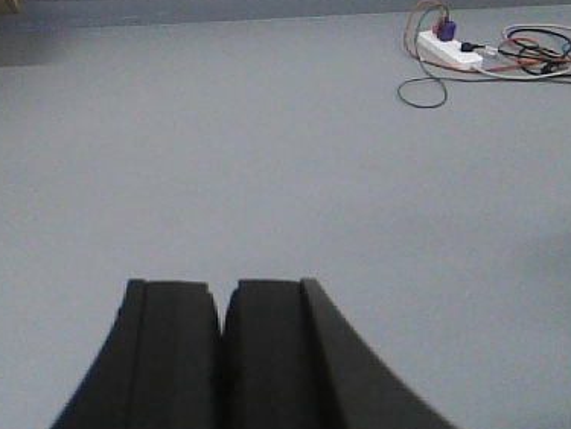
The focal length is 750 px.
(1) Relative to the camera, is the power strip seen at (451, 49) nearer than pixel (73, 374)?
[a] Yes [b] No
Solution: b
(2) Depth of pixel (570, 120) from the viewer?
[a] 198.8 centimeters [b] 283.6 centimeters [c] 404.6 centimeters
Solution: a
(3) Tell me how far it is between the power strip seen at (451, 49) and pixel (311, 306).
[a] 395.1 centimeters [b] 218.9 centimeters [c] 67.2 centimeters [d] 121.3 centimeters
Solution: b
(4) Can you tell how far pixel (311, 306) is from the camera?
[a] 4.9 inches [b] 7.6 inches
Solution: a
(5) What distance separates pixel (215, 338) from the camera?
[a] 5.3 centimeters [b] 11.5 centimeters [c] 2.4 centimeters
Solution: b
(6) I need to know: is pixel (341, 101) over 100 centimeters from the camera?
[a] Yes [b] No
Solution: a
